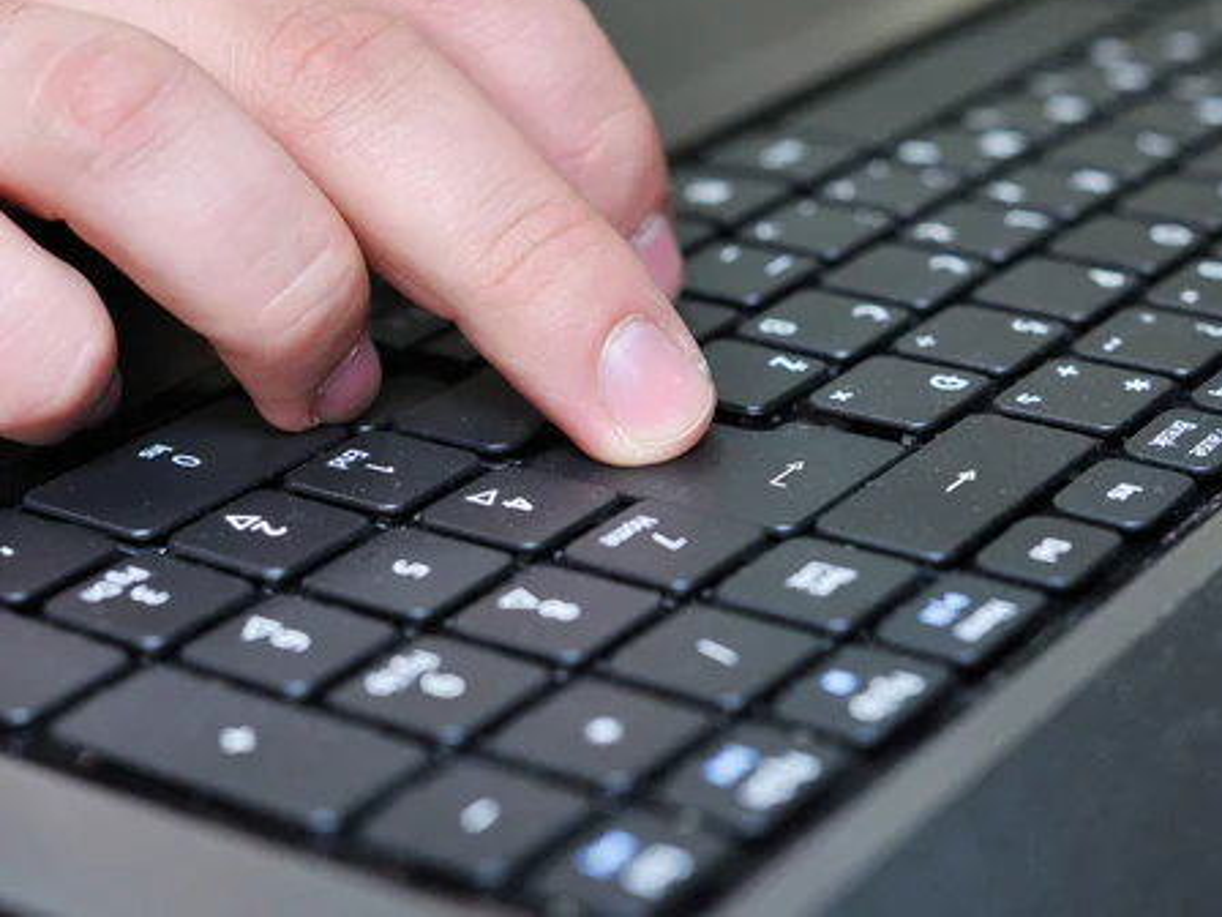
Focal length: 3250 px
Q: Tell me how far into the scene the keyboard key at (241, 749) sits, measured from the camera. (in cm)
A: 27.0 cm
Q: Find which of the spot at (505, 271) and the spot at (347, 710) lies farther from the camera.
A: the spot at (505, 271)
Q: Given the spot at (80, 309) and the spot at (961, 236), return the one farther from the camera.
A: the spot at (961, 236)
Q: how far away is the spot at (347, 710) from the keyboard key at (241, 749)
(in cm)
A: 1.0 cm
